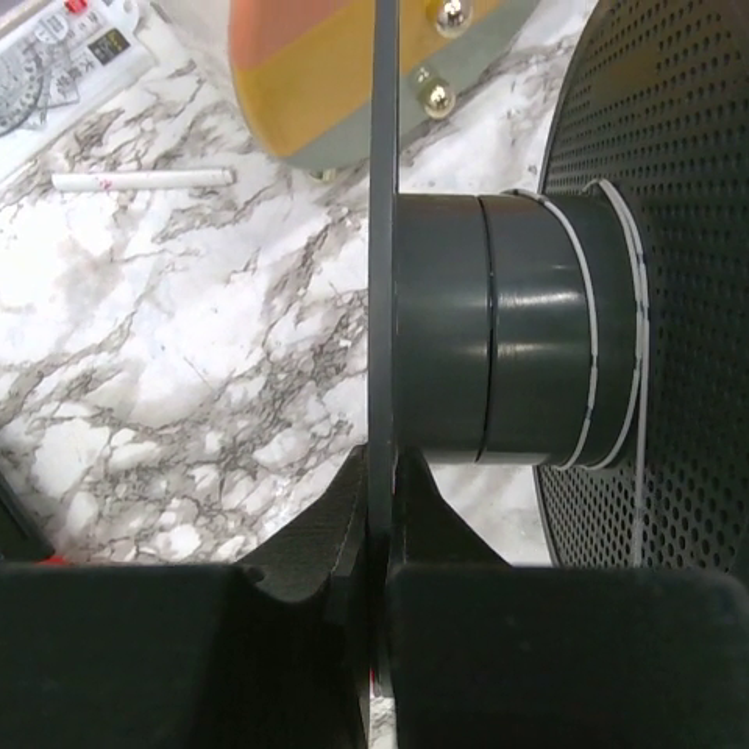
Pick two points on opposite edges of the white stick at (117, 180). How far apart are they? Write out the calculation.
Actual size ~ 12.5 cm
Endpoints: (52, 183), (234, 177)
Size in the image = sqrt((234 - 52)**2 + (183 - 177)**2) = 182 px
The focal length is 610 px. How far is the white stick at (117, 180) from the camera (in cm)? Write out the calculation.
Distance = focal length * actual size / size in the image = 610 * 12.5 / 182 = 41.9 cm
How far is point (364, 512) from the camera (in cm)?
10.0
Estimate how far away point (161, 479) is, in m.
0.414
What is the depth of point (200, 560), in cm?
41.0
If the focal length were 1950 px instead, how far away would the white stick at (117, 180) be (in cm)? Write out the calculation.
Distance = focal length * actual size / size in the image = 1950 * 12.5 / 182 = 133.9 cm
